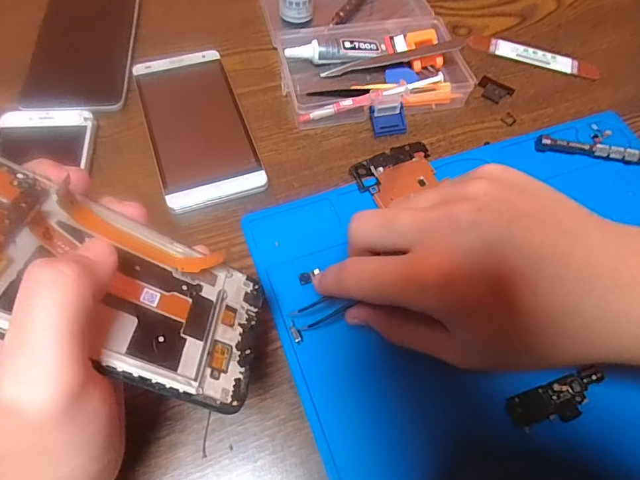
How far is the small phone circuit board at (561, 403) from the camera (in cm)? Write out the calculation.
Edges: (507, 415), (605, 377)
Actual size across the line of sight ≈ 6.1 cm
Size in the image = √((605 - 507)² + (415 - 377)²) = 105 px
Focal length ≈ 440 px
Depth = focal length · actual size / size in the image = 440 · 6.1 / 105 = 25.6 cm
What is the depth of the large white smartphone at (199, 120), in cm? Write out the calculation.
Edges: (179, 55), (219, 202)
Actual size across the line of sight ≈ 11.5 cm
Size in the image = √((219 - 179)² + (202 - 55)²) = 152 px
Depth = focal length · actual size / size in the image = 440 · 11.5 / 152 = 33.3 cm
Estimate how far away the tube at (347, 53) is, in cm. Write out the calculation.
Edges: (285, 56), (397, 51)
Actual size across the line of sight ≈ 9.5 cm
Size in the image = √((397 - 285)² + (56 - 51)²) = 112 px
Depth = focal length · actual size / size in the image = 440 · 9.5 / 112 = 37.3 cm
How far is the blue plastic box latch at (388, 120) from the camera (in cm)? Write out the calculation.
Edges: (370, 121), (405, 116)
Actual size across the line of sight ≈ 2.8 cm
Size in the image = √((405 - 370)² + (121 - 116)²) = 35 px
Depth = focal length · actual size / size in the image = 440 · 2.8 / 35 = 35.2 cm
